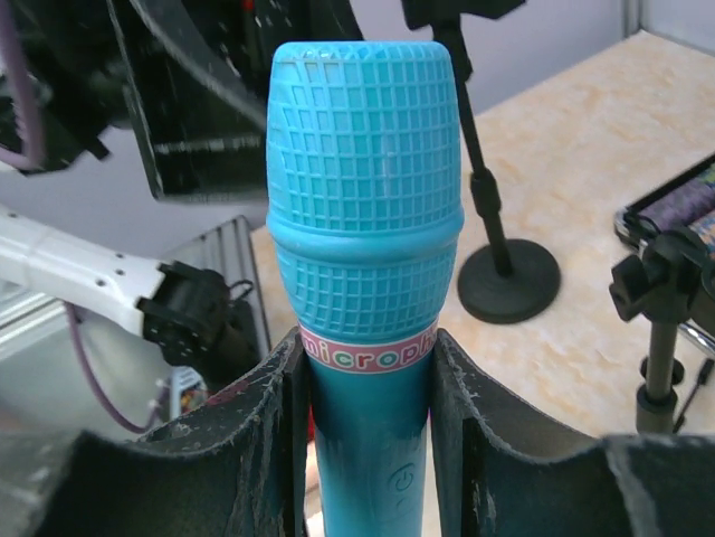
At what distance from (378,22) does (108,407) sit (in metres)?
0.617

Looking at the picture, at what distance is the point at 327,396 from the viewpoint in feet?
0.385

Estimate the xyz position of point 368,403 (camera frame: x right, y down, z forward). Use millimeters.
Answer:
(3, 32, 114)

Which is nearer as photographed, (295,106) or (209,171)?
(295,106)

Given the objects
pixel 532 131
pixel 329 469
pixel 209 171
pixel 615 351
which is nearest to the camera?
pixel 329 469

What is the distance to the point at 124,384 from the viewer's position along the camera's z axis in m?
0.648

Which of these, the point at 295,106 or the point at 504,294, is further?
the point at 504,294

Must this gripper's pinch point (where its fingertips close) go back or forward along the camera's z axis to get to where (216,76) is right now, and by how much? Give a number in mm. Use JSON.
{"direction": "forward", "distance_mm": 40}

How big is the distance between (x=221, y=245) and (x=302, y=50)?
728 mm

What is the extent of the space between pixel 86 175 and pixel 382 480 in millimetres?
727

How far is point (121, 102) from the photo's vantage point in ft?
0.950

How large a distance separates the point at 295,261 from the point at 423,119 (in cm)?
3.8

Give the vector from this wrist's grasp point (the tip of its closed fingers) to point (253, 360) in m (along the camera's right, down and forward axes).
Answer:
(-0.127, 0.087, 0.426)

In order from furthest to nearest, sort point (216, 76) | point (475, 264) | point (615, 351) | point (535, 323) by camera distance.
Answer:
point (475, 264) > point (535, 323) > point (615, 351) > point (216, 76)

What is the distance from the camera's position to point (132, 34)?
0.636ft

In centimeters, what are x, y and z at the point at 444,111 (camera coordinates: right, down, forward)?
(1.7, -3.0, 9.2)

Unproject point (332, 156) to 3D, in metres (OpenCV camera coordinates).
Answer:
(-0.004, -0.020, 0.088)

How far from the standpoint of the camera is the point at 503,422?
78mm

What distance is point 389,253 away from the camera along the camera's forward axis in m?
0.094

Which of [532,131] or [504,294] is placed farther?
[532,131]

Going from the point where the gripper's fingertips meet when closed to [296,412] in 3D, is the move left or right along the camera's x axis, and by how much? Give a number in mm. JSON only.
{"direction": "left", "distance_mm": 18}

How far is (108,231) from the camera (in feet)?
2.515

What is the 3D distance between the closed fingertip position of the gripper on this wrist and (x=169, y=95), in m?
0.138

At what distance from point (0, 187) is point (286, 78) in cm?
76.7

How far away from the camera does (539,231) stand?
55.0 cm

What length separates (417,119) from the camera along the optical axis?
0.088 meters

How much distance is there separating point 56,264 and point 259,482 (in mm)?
464
